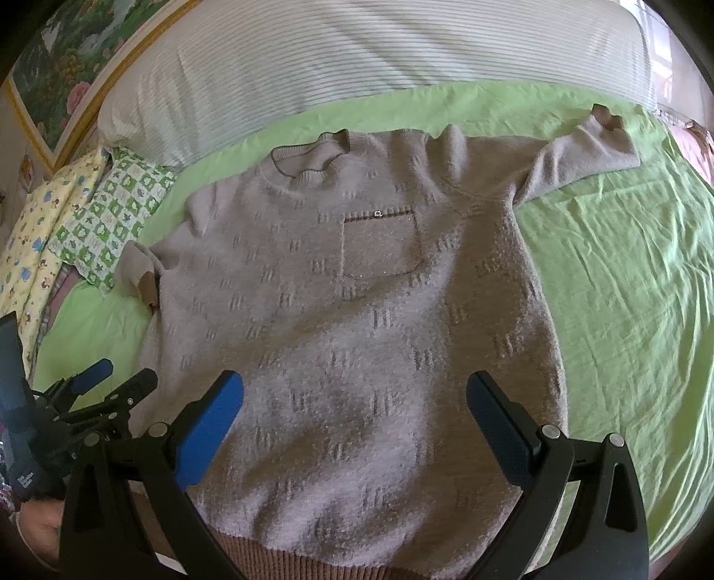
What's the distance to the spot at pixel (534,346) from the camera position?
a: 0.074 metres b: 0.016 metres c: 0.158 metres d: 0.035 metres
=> c
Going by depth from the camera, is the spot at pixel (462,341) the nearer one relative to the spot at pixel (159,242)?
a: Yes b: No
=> a
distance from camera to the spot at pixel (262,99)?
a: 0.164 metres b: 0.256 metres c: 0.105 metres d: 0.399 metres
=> d
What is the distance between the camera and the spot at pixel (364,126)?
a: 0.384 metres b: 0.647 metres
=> a
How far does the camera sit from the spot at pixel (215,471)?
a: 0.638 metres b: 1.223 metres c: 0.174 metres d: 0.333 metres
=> c
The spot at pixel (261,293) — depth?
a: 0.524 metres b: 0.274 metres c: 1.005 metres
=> b
